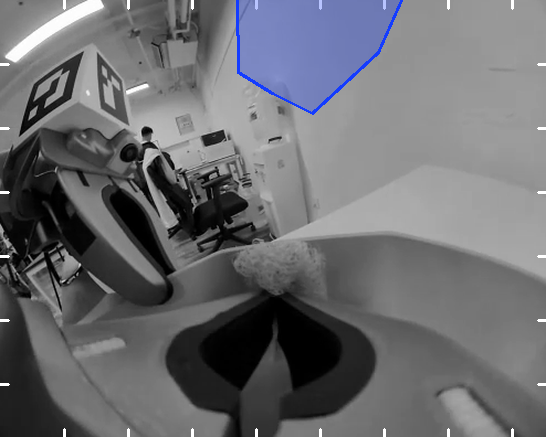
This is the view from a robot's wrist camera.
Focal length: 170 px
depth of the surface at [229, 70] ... 170.0 cm.
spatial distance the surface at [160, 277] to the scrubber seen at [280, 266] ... 7.8 cm.
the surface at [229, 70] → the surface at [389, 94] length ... 214.3 cm.
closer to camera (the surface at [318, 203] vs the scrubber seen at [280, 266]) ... The scrubber seen at [280, 266].
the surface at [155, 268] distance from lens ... 9.7 cm.
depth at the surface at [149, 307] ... 9.6 cm.
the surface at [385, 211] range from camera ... 28.2 cm.
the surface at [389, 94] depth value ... 49.3 cm.
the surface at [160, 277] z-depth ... 9.5 cm.
